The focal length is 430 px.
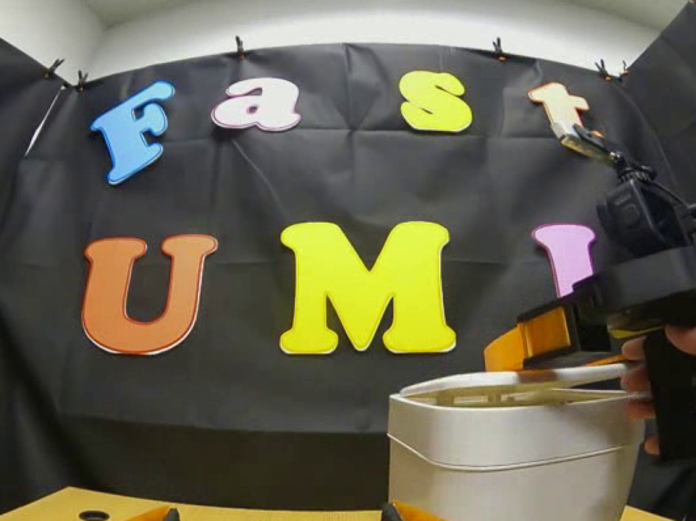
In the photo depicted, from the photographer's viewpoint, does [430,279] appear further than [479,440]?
Yes

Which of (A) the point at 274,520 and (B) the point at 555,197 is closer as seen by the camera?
(A) the point at 274,520

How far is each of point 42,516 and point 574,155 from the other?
141.5 cm

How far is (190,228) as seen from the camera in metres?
0.844

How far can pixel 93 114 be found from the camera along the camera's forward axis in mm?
919

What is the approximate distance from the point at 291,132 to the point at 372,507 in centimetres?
93.1

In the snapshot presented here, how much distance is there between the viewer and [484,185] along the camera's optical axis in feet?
3.059

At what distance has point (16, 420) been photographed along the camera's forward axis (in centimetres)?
59.5

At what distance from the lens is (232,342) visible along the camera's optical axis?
2.468 feet

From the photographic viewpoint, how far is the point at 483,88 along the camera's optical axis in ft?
3.409

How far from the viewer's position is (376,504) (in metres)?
0.659

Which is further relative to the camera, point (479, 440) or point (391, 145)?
point (391, 145)

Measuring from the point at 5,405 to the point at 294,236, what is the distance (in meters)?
0.736

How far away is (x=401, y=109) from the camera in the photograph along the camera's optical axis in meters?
0.985

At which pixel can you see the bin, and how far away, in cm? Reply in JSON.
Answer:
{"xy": [509, 486], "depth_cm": 22.8}

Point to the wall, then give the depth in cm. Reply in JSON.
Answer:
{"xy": [239, 407], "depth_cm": 69.2}

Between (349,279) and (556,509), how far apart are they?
2.091 ft

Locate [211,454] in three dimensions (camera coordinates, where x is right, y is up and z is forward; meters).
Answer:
(-0.244, -0.397, 0.652)

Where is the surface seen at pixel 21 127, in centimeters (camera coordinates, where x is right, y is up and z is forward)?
(-77.2, 43.3, 76.0)
